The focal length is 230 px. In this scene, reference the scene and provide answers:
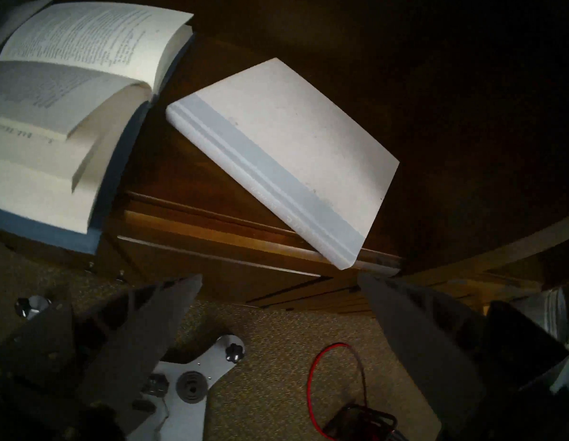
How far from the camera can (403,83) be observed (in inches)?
13.55

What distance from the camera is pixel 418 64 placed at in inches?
12.21

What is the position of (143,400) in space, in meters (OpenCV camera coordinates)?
(-0.421, 0.545, 0.587)

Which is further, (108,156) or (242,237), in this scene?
(242,237)

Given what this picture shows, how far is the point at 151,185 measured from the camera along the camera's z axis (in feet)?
0.649

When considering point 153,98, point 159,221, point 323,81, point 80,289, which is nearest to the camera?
point 159,221

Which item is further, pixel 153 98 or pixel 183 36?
pixel 183 36

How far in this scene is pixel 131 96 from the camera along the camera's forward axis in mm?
174

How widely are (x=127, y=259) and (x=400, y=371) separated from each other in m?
1.279

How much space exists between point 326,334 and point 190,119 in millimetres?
1018

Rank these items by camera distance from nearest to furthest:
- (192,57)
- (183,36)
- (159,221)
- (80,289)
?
(159,221), (183,36), (192,57), (80,289)

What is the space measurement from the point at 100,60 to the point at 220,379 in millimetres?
948

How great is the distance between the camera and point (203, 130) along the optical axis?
8.27 inches

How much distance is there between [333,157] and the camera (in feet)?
0.881

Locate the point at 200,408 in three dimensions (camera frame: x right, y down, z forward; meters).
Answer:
(-0.261, 0.592, 0.647)

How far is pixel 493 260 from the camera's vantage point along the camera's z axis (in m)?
0.208

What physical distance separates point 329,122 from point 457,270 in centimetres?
23.4

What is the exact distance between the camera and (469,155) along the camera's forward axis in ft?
0.786

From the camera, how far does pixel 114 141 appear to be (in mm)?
155

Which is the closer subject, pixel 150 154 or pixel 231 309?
pixel 150 154

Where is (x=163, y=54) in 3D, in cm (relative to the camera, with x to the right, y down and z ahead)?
(-12.3, -16.8, 20.4)

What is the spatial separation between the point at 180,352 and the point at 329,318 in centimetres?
62.4

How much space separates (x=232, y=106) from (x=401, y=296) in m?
0.240
